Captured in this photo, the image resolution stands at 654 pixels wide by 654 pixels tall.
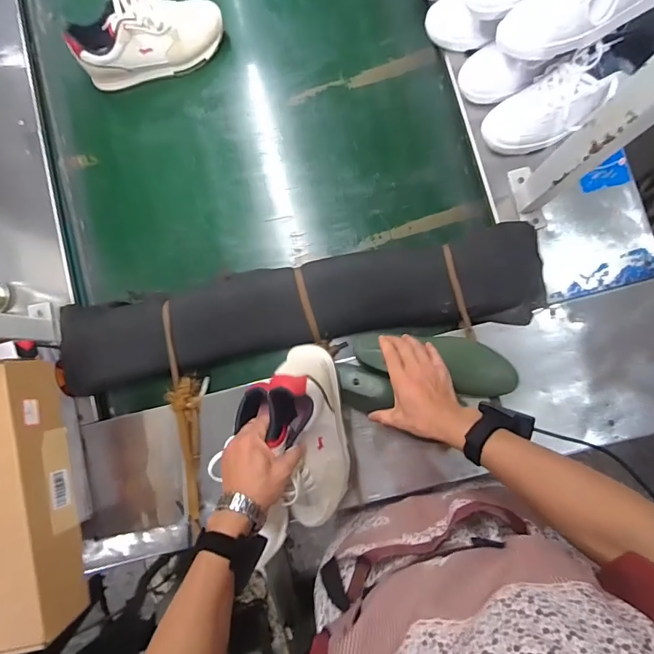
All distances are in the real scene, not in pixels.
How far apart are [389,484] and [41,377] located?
54.7 centimetres

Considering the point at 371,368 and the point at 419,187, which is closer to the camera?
the point at 371,368

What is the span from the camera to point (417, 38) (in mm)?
829

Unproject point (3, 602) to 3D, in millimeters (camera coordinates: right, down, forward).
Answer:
(-394, 336, 510)

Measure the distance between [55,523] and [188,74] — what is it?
80.2cm

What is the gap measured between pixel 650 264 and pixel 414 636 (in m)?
0.691

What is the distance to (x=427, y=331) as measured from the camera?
0.741 metres

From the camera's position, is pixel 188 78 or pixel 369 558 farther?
pixel 188 78

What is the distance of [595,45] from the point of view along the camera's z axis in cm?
62.4

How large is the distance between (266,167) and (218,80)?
0.205 m

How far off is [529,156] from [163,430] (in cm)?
85.9

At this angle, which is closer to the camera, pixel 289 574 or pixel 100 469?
pixel 100 469

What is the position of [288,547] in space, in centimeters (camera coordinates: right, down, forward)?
(-12.2, 70.5, 134.0)

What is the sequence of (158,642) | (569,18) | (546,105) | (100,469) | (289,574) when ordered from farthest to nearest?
(289,574)
(100,469)
(546,105)
(569,18)
(158,642)

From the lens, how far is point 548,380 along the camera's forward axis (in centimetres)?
69.8

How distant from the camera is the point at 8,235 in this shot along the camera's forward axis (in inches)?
34.75

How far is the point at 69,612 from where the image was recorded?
549 millimetres

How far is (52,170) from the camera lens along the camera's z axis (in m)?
0.798

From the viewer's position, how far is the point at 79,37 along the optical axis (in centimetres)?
72.6

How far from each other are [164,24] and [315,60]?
0.275 metres

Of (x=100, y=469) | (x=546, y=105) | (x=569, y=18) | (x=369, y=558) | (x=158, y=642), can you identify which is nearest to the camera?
(x=158, y=642)

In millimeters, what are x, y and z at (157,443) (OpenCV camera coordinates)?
(-339, 234, 838)

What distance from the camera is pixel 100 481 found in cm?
74.3
